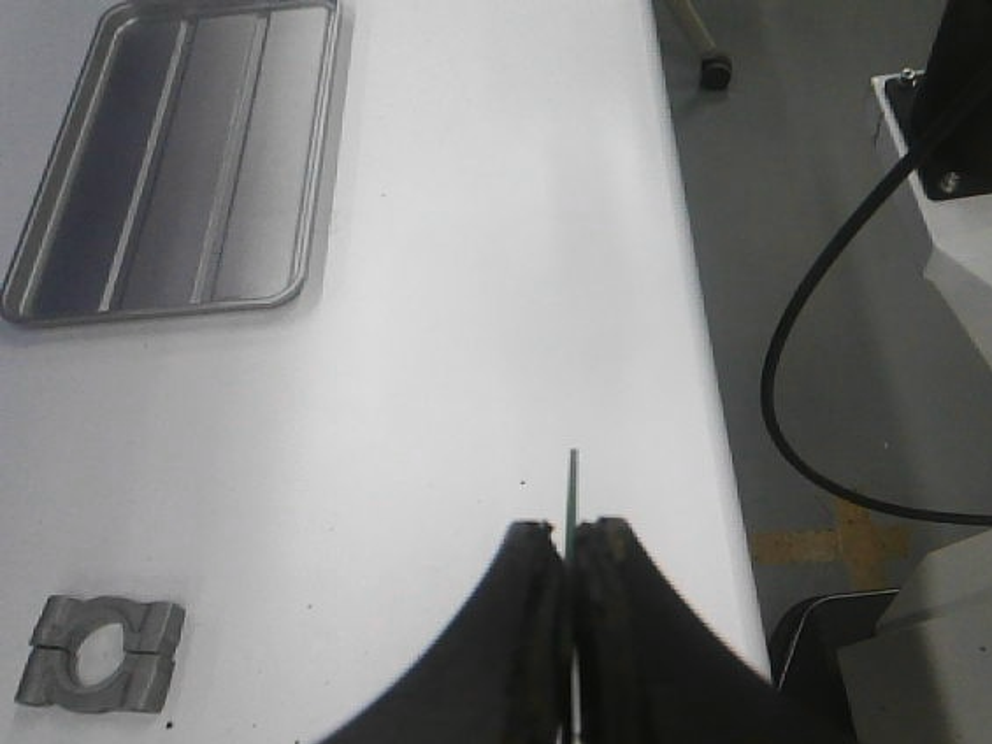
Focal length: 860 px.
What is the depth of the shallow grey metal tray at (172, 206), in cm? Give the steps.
True size ≈ 14.8 cm
Edge pixels: (56, 147), (319, 178)
Size in pixels = √((319 - 56)² + (178 - 147)²) = 265 px
Depth = focal length · true size / size in pixels = 860 · 14.8 / 265 = 48.0 cm
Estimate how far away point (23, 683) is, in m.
0.311
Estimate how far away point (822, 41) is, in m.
1.565
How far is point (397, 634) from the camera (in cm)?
32.0
